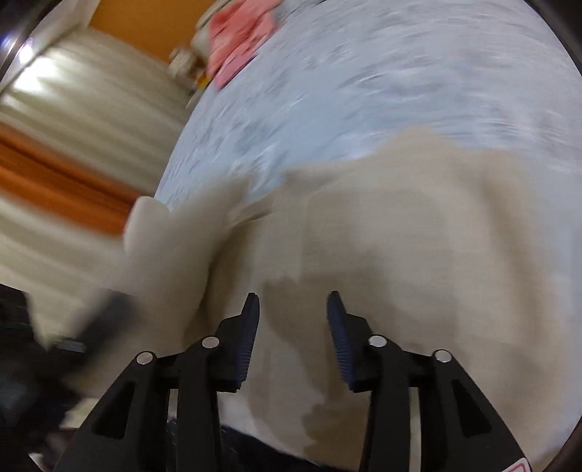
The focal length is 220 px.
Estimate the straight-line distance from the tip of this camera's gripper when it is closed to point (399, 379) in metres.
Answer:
0.080

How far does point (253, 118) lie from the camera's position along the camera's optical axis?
413mm

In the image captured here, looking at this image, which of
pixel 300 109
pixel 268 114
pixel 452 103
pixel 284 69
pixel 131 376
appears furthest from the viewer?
pixel 284 69

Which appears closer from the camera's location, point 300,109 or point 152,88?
point 300,109

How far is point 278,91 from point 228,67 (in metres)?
0.705

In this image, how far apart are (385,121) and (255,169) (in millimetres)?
200

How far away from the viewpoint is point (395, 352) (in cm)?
7.1

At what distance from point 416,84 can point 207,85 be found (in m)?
2.028

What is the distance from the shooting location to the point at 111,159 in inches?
44.79

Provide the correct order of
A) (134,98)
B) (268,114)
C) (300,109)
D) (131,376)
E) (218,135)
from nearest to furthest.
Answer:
(131,376), (300,109), (268,114), (218,135), (134,98)

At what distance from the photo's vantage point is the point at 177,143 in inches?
36.23

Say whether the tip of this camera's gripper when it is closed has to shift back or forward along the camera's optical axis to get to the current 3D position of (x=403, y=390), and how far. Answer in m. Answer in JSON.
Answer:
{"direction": "back", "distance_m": 0.076}

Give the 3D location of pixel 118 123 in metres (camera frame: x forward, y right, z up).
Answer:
(1.166, -1.372, 0.948)

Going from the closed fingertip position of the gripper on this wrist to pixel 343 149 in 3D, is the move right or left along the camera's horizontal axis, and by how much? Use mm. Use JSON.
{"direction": "right", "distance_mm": 53}

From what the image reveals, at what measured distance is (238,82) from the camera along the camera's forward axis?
2.199ft

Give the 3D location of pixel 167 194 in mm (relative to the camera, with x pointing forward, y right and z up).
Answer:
(645, -411, 161)

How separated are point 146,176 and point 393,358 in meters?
1.828

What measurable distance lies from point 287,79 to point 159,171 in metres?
1.509

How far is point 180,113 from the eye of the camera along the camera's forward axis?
1672 mm

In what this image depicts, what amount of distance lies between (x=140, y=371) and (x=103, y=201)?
1.575 metres

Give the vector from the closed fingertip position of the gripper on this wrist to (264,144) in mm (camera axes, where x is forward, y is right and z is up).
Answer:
(207, -46, 197)

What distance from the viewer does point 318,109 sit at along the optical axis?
0.277 metres

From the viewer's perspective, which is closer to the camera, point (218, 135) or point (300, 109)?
point (300, 109)

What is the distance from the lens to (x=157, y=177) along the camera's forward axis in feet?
4.786

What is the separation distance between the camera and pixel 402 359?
0.067 m

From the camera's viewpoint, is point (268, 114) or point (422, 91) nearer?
point (422, 91)

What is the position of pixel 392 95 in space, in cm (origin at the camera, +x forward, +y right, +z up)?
(19.9, 11.5, 17.2)
